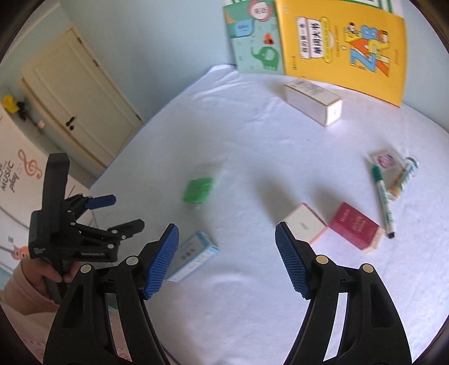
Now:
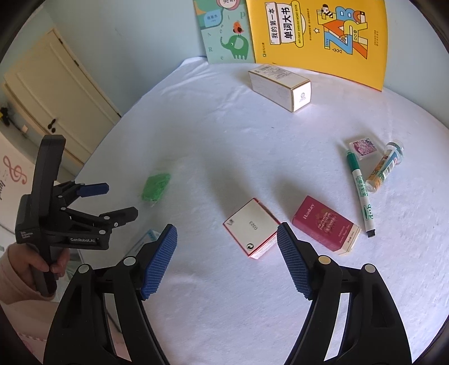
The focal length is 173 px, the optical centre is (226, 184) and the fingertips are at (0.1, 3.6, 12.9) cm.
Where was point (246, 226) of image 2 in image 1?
[299, 227]
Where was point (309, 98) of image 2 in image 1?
[340, 114]
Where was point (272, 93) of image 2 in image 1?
[307, 108]
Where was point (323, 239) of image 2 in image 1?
[355, 238]
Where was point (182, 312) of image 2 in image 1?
[225, 310]
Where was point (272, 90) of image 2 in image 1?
[307, 105]
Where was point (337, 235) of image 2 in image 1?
[366, 235]
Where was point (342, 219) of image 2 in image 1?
[371, 222]
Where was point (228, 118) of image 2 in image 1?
[266, 128]
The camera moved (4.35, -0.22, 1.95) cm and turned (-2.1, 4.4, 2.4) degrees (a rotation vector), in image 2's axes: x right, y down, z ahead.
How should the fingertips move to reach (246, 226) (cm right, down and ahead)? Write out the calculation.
In image 1: (299, 227)
Lens distortion: too large to triangulate
Depth ≈ 15.0 cm
Right of the camera ≈ 1.8 cm
Down from the camera ≈ 3.8 cm
From the fingertips = (right, down, depth) − fingertips = (1.8, 3.8, 15.0) − (0.1, 3.6, 12.9) = (1.7, 0.2, 2.1) cm
If I closed now, would that point be between the fingertips? no
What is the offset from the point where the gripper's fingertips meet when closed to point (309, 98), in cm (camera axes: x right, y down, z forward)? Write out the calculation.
In image 1: (340, 114)
Lens distortion: too large to triangulate
Depth ≈ 24.2 cm
Right of the camera ≈ 14.0 cm
Down from the camera ≈ -14.4 cm
From the fingertips = (right, down, depth) − fingertips = (14.0, -14.4, 24.2) − (0.1, 3.6, 12.9) = (13.9, -18.0, 11.3) cm
If I closed now, would that point be between the fingertips? no
